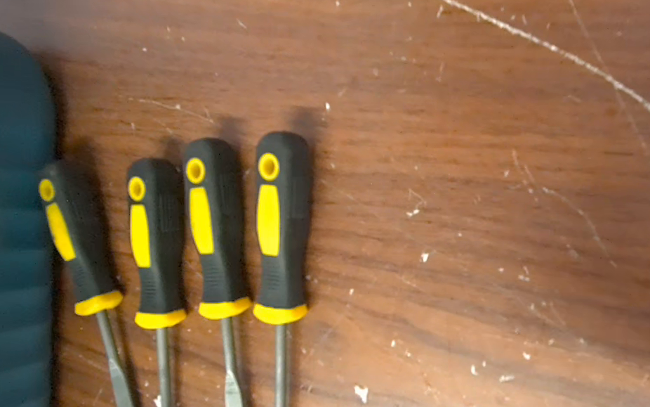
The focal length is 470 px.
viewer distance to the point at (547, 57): 0.136 m.
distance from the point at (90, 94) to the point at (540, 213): 0.212 m.
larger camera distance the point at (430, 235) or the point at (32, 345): The point at (32, 345).
